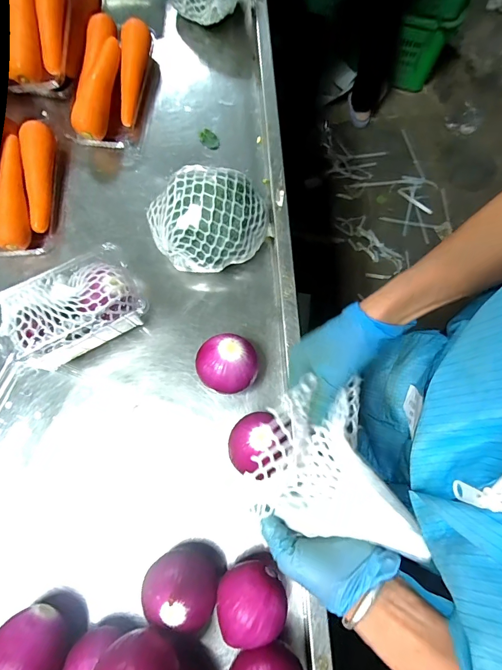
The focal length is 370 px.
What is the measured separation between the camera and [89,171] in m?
0.569

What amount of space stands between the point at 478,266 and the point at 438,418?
152 mm

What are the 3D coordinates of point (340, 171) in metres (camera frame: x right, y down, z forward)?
(0.349, -0.634, 1.443)

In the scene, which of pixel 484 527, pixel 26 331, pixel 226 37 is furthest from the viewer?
pixel 226 37

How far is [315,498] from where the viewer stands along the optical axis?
1.050 ft

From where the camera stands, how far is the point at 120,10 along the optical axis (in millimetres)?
706

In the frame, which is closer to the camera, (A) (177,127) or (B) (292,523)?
(B) (292,523)

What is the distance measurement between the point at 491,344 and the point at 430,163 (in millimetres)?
1542

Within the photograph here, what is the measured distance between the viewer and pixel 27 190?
51.2 centimetres

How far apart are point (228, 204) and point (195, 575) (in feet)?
1.364

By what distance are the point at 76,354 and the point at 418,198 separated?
4.587 ft

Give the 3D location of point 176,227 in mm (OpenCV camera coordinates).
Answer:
(-89, -129, 447)

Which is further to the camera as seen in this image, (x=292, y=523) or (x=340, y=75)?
(x=340, y=75)

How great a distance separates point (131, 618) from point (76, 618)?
0.060 meters

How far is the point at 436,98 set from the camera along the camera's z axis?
1485 millimetres

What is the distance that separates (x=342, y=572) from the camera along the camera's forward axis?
290 mm

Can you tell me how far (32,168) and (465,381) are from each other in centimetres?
58.5

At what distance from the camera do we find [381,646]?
0.271 metres

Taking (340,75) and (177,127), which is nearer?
(177,127)

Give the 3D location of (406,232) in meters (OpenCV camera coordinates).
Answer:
(0.586, -0.384, 1.388)

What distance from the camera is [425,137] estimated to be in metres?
1.479

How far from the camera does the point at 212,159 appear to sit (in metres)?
0.568

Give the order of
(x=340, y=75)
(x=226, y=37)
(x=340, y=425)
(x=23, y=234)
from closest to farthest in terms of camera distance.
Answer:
1. (x=340, y=425)
2. (x=23, y=234)
3. (x=226, y=37)
4. (x=340, y=75)
